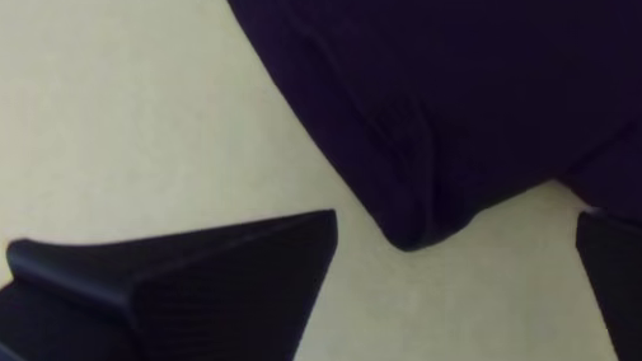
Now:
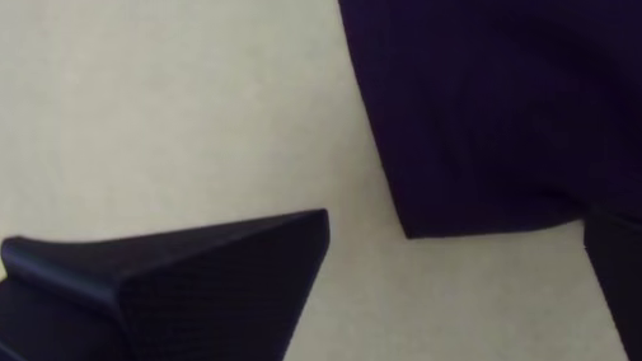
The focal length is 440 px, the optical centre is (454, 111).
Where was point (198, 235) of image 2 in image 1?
on the gripper
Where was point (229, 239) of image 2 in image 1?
on the gripper
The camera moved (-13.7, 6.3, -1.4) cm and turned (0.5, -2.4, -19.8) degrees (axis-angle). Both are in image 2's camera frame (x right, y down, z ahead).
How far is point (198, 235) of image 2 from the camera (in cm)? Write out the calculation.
Match in image 1: it moves with the camera, so can't triangulate
Depth by eye ≈ 6.3 cm
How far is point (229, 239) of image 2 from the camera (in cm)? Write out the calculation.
Match in image 1: it moves with the camera, so can't triangulate
Depth by eye ≈ 6.3 cm
